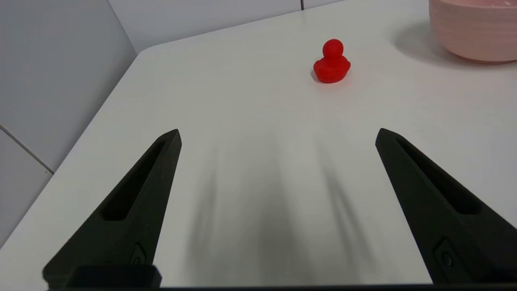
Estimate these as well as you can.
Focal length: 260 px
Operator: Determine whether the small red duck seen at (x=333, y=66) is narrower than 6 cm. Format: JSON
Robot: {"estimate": true}
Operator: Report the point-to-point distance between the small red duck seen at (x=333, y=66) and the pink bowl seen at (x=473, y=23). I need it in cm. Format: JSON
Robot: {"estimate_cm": 13.7}
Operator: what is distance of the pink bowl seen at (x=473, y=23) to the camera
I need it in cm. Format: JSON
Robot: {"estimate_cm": 24.9}
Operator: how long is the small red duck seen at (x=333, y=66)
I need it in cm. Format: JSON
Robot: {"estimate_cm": 4.8}
